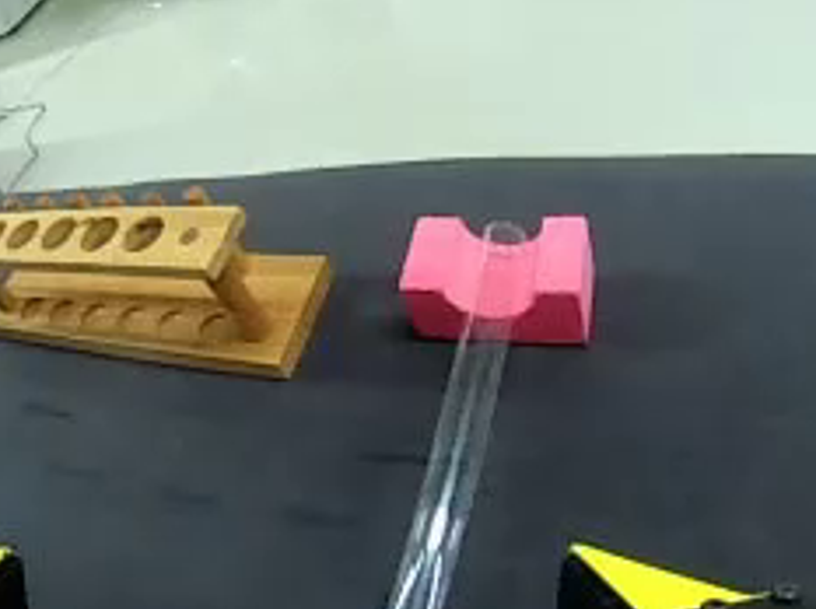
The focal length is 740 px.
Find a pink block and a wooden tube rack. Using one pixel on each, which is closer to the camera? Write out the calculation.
Pink block: pixel (541, 292), depth: about 29.0 cm
Wooden tube rack: pixel (120, 299), depth: about 42.6 cm
Compare the depths: 29.0 < 42.6
Answer: pink block
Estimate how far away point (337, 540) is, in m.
0.29
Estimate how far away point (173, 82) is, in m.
2.41
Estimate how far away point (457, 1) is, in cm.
211.3
